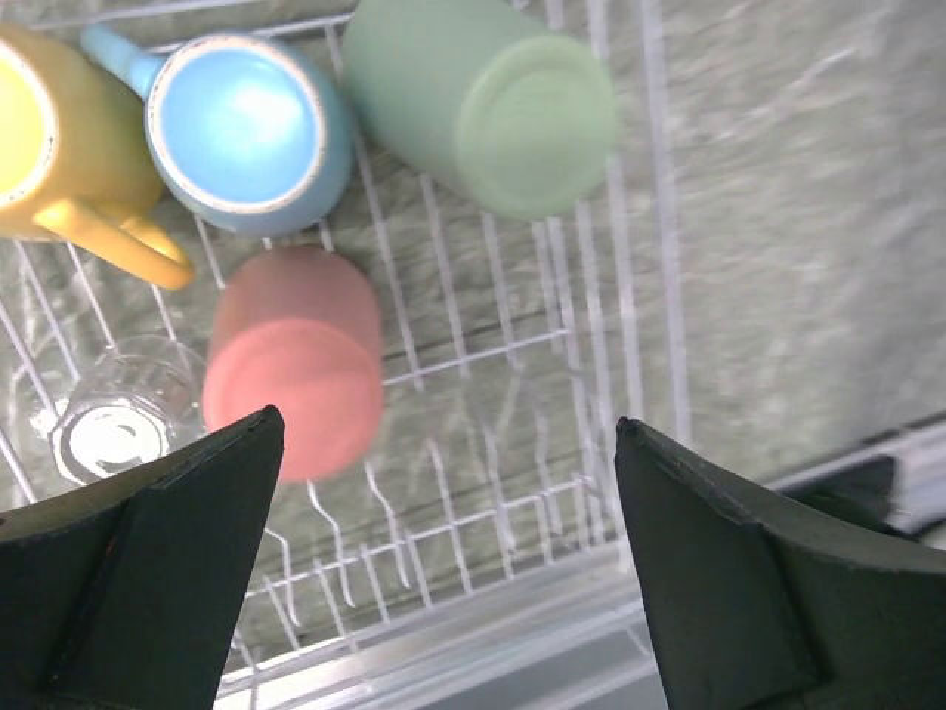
1. The light-blue mug near (247, 129) — left of the gripper or not?
[A] No
[B] Yes
[B] Yes
2. What side-to-side motion aligns the claw with the pink cup near (297, 321)?
[A] left 52 millimetres
[B] right 52 millimetres
[A] left 52 millimetres
3. The green cup near (491, 102) sideways from the fingers: how far? No need to be exact.
right 11 millimetres
4. Along the gripper's pointing direction, would the light-blue mug near (247, 129) lie beyond a 60 millimetres advance?
[A] Yes
[B] No
[A] Yes
5. How far apart are the jaw tips and the yellow mug near (80, 181)?
[A] 270 millimetres
[B] 160 millimetres
[B] 160 millimetres
6. Along the direction of approach, how far does the green cup near (491, 102) lie ahead of the tips?
[A] 94 millimetres
[B] 201 millimetres
[C] 44 millimetres
[D] 21 millimetres
[A] 94 millimetres
7. Looking at this photo, what's the depth of the pink cup near (297, 321)?
[A] 193 millimetres
[B] 88 millimetres
[A] 193 millimetres
